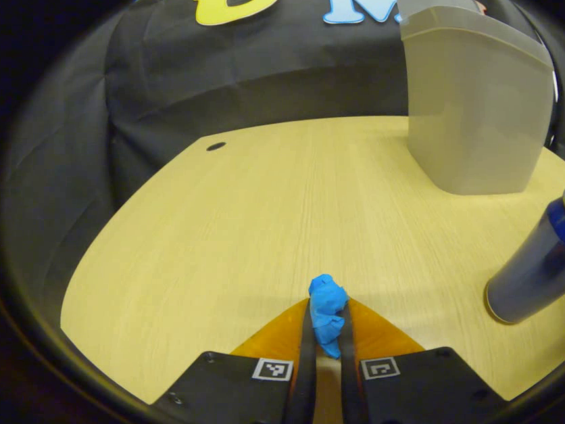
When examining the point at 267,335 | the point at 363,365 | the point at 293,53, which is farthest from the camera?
the point at 293,53

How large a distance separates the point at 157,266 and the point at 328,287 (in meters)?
0.238

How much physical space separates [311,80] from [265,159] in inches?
14.74

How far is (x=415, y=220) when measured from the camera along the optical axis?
0.216m

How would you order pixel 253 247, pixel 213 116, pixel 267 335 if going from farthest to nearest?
pixel 213 116 → pixel 253 247 → pixel 267 335

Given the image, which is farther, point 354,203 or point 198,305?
point 354,203

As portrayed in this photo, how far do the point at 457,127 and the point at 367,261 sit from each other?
0.209 meters

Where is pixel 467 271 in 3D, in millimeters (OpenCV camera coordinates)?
(174, 69, 144)

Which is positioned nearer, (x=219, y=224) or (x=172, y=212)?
(x=219, y=224)

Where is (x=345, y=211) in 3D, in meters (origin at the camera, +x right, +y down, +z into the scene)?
(0.078, -0.001, 0.259)

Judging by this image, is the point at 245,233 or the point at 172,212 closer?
the point at 245,233

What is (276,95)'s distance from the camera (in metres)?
0.612

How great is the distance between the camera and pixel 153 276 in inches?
9.42

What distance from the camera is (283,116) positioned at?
26.07 inches

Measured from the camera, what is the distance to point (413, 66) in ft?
0.690

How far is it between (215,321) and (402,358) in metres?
0.171

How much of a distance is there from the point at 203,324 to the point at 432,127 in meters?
0.390

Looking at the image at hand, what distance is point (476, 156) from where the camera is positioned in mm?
173

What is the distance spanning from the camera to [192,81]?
0.597 m

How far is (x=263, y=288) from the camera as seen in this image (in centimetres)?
19.7

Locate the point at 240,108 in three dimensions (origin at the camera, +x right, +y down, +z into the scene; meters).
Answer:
(-0.163, -0.399, 0.663)

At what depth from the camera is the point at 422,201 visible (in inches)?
9.39

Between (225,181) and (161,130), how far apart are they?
25.11 inches
